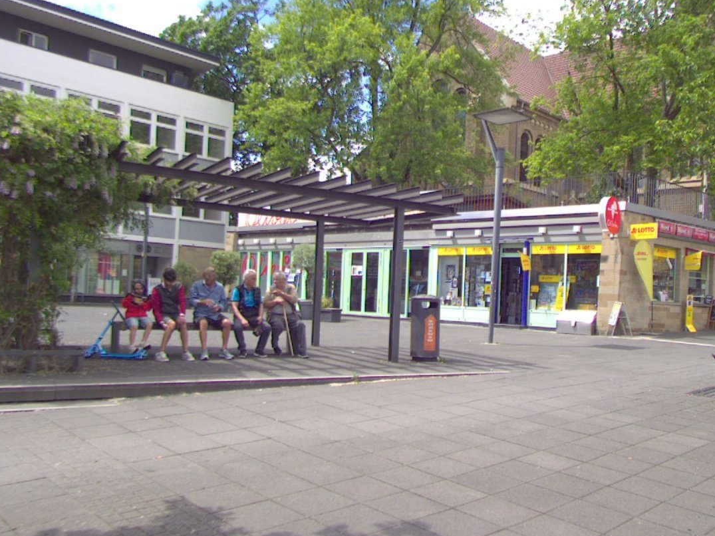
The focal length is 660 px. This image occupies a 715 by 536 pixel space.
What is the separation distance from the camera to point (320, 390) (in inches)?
294

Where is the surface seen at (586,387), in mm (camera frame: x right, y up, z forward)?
(2934, -1472, 8239)

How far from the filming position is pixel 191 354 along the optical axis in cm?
1022

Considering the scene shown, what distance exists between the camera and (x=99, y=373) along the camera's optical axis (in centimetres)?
751

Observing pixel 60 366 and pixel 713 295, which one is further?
pixel 713 295

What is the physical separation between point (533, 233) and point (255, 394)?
15.0 m

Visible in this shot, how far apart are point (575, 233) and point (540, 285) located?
76.9 inches

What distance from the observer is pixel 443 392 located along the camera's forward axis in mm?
7611

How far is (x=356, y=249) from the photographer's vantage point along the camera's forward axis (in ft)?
84.9

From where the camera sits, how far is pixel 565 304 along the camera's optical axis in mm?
19577

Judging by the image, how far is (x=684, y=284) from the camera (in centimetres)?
2055

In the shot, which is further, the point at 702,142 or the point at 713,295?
the point at 713,295

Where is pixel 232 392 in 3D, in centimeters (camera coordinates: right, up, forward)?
(-135, -131, 727)

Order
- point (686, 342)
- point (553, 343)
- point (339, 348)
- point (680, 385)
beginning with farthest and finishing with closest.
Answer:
point (686, 342) → point (553, 343) → point (339, 348) → point (680, 385)

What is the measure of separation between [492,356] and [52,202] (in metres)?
7.24

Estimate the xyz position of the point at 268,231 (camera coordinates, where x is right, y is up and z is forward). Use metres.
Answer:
(-3.95, 1.54, 30.09)

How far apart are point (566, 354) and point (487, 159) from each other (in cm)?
2549

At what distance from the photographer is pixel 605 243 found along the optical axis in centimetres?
1849

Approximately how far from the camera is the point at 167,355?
9733mm

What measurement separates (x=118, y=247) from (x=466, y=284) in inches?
770

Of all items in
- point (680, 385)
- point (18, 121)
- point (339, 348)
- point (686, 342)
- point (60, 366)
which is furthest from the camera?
point (686, 342)

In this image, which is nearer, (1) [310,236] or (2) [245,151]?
(1) [310,236]

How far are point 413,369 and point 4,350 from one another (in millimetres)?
4889
